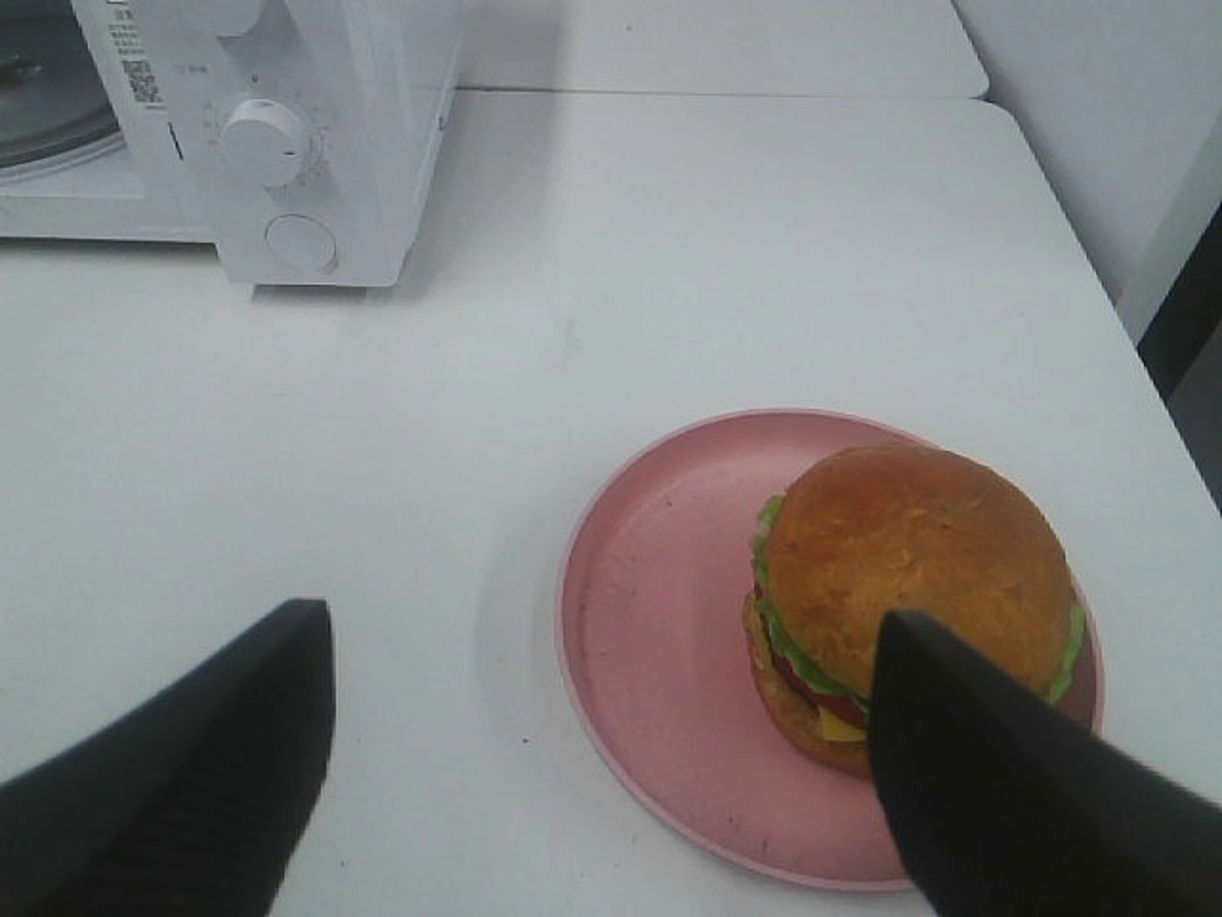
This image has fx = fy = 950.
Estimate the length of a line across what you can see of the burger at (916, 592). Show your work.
Physical span ≈ 10.9 cm
Edge pixels: (750, 651), (1058, 543)
Span in the image = √((1058 − 750)² + (651 − 543)²) = 326 px
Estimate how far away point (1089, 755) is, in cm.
8.6
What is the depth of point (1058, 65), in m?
0.64
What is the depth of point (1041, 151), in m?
0.67
